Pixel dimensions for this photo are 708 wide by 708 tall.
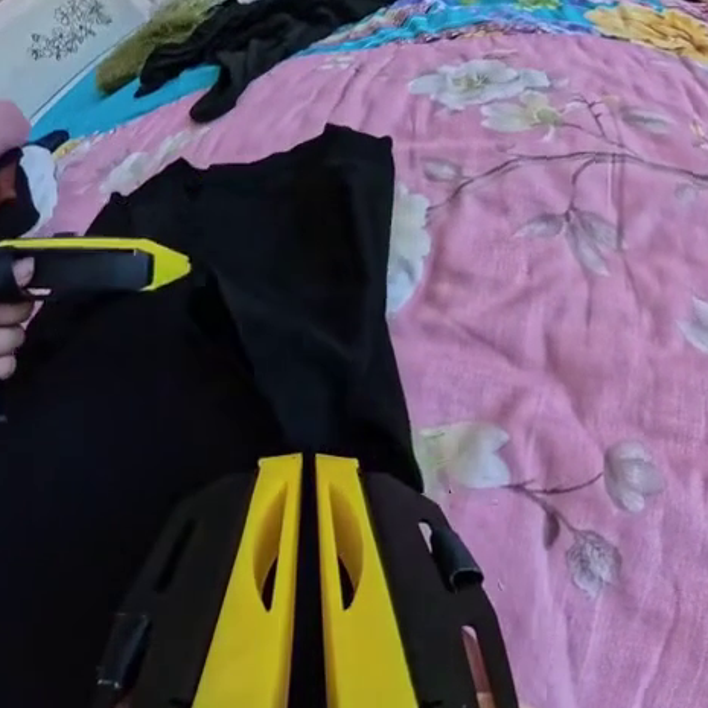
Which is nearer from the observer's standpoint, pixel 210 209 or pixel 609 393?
pixel 609 393

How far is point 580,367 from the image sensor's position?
21.7 cm

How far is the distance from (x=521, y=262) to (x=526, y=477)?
14.0 centimetres

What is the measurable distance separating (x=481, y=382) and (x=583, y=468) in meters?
0.069

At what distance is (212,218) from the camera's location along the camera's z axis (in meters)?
0.378

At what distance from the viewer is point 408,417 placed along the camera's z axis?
21.7 centimetres

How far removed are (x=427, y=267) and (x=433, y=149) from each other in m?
0.135

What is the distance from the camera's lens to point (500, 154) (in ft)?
1.056

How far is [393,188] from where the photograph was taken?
1.094 ft

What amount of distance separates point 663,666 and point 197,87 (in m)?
0.929

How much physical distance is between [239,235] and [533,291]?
23.1 cm

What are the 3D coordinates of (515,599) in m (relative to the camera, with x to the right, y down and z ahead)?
(0.074, 0.102, 0.159)

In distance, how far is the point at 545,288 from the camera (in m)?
0.250

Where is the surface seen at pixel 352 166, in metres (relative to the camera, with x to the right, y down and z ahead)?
(0.001, -0.152, 0.338)

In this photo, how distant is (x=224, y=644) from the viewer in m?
0.057

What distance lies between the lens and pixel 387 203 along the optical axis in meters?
0.319

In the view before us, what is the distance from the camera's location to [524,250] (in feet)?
0.888

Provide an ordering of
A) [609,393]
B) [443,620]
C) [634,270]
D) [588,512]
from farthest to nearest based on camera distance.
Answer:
[634,270] → [609,393] → [588,512] → [443,620]

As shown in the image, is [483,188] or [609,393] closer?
[609,393]

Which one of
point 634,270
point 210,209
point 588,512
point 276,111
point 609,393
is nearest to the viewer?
point 588,512

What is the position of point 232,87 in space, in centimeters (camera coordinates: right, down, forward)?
(-15.7, -38.6, 54.5)

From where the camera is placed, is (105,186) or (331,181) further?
(105,186)
